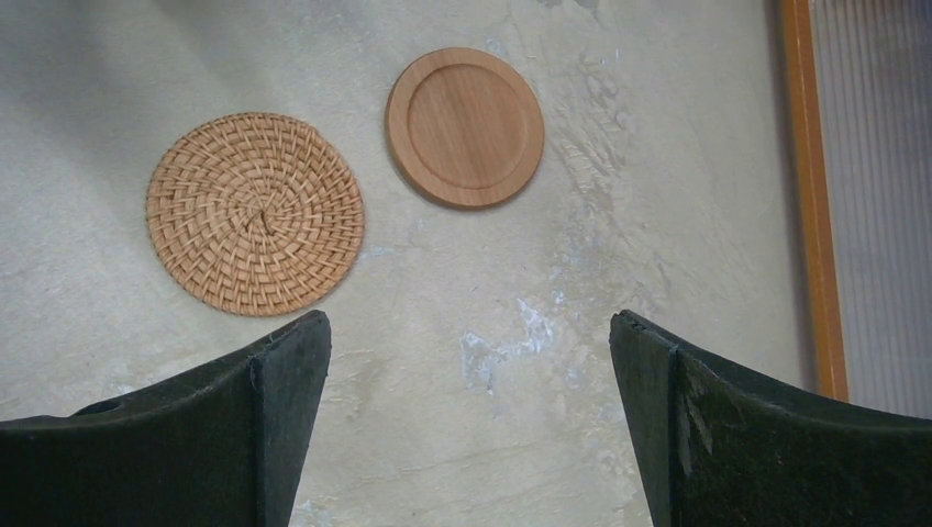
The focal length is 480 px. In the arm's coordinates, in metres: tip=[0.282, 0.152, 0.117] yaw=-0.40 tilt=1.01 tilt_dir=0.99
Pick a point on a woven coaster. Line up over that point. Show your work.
Woven coaster: pixel (254, 202)
Spot straight below the gripper: (414, 317)
Gap right in the picture ≈ -0.081 m
Gap up in the picture ≈ 0.056 m
Picture right, in the arm's axes = (cos(yaw), sin(yaw)) = (cos(-0.40), sin(-0.40)) = (0.921, -0.389)
Picture up, in the arm's axes = (-sin(yaw), cos(yaw)) = (0.389, 0.921)
Move = gap right * picture right + gap up * picture up = -0.081 * (0.921, -0.389) + 0.056 * (0.389, 0.921) = (-0.053, 0.083) m
New position = tip + move = (0.282, 0.152) + (-0.053, 0.083) = (0.229, 0.235) m
Length of the move = sqrt((-0.053)^2 + 0.083^2) = 0.098 m
Lined up before moving (within 0.02 m)? 0.098 >= 0.02, so no
